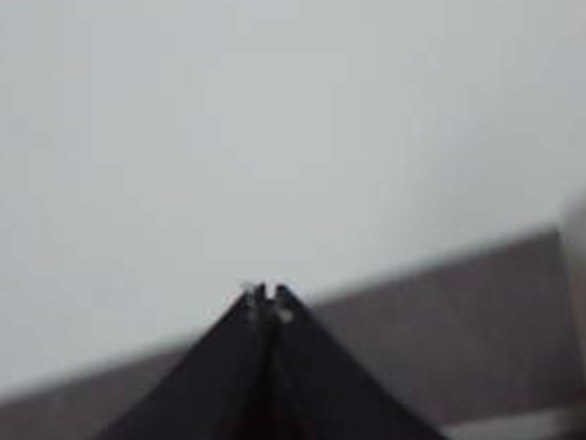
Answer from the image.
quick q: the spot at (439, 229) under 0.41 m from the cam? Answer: no
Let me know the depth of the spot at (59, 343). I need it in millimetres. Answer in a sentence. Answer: From the lens, the spot at (59, 343) is about 813 mm away.
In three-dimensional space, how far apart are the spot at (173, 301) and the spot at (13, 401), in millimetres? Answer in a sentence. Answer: Taking depth into account, the spot at (173, 301) and the spot at (13, 401) are 160 mm apart.
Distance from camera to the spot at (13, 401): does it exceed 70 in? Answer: no
